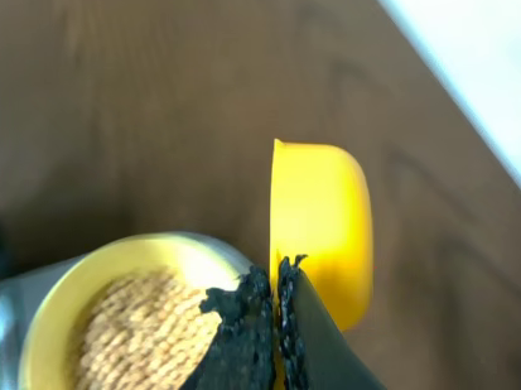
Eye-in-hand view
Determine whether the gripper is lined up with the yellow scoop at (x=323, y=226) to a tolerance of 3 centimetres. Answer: yes
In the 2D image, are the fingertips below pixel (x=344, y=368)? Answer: no
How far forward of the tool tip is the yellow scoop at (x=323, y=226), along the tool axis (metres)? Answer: 0.022 metres
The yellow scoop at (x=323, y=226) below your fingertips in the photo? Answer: no
